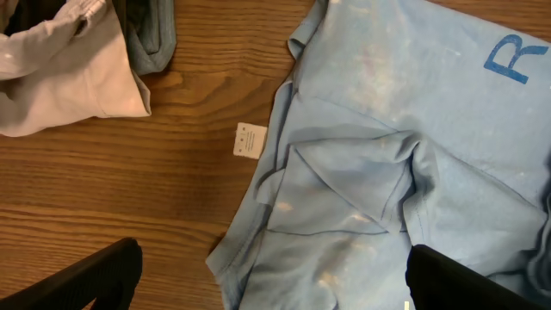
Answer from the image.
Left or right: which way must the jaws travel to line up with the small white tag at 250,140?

left

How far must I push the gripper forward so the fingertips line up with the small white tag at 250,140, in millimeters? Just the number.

138

